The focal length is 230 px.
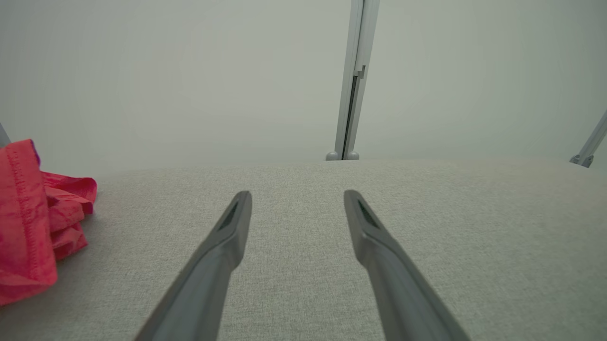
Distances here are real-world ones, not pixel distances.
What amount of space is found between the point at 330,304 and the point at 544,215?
0.337 meters

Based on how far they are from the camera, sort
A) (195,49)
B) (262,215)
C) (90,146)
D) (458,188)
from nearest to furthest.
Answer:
(262,215)
(458,188)
(195,49)
(90,146)

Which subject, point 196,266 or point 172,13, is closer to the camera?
point 196,266

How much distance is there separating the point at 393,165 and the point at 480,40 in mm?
546

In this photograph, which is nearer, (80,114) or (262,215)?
(262,215)

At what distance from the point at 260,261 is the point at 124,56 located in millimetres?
652

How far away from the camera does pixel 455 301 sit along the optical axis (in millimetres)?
196

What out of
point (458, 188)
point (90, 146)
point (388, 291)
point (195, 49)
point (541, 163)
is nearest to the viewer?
point (388, 291)

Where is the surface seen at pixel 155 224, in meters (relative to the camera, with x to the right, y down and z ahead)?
(-0.173, 0.050, 0.265)

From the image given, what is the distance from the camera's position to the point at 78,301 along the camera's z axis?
18.4cm

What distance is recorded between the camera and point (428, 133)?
0.781 meters

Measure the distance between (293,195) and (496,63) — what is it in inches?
31.17

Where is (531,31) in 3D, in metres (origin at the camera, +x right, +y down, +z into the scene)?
(0.665, -0.441, 0.638)

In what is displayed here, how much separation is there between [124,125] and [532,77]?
126.2 cm

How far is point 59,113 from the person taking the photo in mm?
595

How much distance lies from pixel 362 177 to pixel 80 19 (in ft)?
2.390

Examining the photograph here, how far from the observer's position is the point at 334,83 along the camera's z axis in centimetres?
66.3

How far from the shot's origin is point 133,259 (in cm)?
22.1

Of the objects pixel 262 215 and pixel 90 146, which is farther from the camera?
pixel 90 146

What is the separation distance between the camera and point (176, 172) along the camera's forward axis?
38.5cm

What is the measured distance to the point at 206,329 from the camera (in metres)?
0.060

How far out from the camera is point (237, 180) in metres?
0.359

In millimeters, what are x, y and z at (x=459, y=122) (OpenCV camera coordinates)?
(520, -197, 771)
